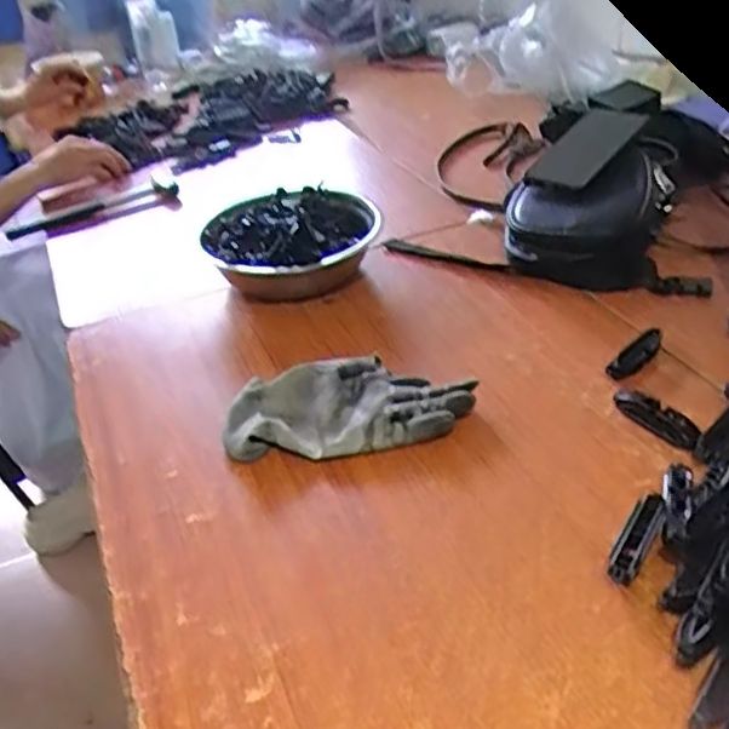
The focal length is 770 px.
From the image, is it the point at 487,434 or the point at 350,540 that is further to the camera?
the point at 487,434

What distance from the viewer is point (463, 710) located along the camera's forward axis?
43.2 cm

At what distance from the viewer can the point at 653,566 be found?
1.645 feet

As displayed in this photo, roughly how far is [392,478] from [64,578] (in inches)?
37.79

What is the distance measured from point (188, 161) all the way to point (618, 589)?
986mm

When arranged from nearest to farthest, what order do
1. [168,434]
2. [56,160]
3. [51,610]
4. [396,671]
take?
1. [396,671]
2. [168,434]
3. [56,160]
4. [51,610]

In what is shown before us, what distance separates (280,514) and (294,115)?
988 mm

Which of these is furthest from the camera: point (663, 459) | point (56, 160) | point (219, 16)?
point (219, 16)

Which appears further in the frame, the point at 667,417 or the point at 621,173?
the point at 621,173

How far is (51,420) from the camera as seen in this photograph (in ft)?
4.725

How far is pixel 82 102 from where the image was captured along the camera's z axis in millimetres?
1514

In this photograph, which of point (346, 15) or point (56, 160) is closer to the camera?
point (56, 160)

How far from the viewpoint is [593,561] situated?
0.509 m

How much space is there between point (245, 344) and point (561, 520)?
363mm

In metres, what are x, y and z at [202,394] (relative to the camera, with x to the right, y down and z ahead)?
(-0.147, 0.027, 0.701)

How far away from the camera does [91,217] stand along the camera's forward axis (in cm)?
105.3

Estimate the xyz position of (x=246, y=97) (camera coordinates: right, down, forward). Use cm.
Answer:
(-21.9, -49.5, 142.7)

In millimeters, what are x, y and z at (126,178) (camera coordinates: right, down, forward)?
(-379, -296, 1227)

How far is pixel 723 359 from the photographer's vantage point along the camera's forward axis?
0.678 meters

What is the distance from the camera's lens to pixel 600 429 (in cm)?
62.1

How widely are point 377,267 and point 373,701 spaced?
525 millimetres

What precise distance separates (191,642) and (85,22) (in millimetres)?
2082

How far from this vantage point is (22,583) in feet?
4.358
